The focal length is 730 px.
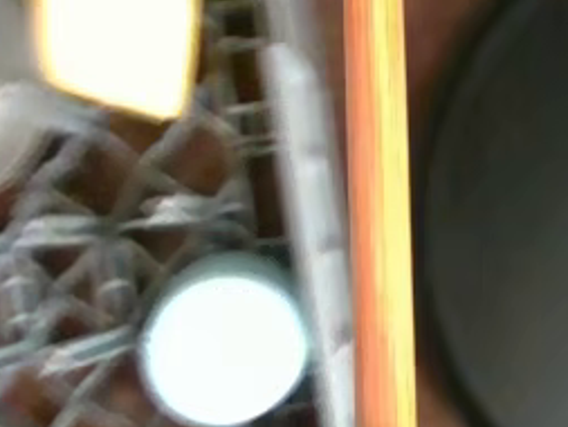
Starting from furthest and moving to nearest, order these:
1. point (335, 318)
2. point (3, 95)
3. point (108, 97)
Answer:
point (3, 95) > point (108, 97) > point (335, 318)

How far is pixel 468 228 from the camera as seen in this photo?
1.200ft

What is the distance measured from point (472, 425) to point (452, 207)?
114 mm

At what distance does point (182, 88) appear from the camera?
0.974ft

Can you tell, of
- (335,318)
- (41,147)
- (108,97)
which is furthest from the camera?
(41,147)

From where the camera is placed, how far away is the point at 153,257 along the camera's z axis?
38.1cm

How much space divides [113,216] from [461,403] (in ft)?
0.659

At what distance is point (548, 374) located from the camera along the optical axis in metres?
0.357

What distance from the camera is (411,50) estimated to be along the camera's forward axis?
1.236 feet

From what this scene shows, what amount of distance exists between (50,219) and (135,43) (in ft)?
0.458

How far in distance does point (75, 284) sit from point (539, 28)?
269 mm

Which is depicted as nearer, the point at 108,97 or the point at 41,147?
the point at 108,97

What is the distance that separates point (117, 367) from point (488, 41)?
25.1cm

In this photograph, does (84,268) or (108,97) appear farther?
(84,268)

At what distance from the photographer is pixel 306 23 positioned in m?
0.382

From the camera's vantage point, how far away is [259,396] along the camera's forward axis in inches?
10.93

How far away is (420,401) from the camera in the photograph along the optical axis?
0.367 meters

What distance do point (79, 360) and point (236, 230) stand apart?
0.105 meters

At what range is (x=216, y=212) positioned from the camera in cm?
37.3

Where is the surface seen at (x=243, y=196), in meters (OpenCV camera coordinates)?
(-0.019, -0.008, 0.375)

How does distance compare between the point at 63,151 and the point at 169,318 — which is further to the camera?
the point at 63,151

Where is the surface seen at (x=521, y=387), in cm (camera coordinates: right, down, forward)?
(12.3, 9.0, 35.9)

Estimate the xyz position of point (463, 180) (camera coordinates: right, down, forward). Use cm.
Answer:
(9.2, -1.7, 36.7)
